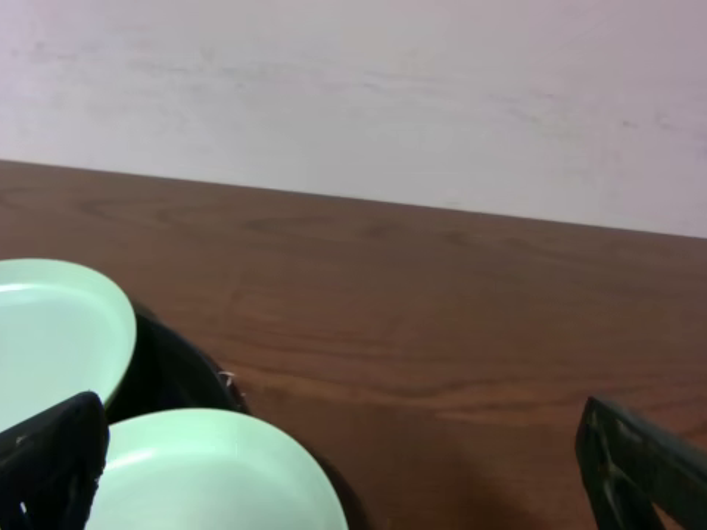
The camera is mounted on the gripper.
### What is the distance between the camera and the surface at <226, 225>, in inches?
20.8in

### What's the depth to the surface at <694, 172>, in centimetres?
57.5cm

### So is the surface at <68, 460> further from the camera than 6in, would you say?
no

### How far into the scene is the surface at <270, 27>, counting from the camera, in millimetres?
508mm

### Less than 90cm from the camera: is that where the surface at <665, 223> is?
yes

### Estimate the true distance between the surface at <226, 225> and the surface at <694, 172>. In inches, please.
21.7in

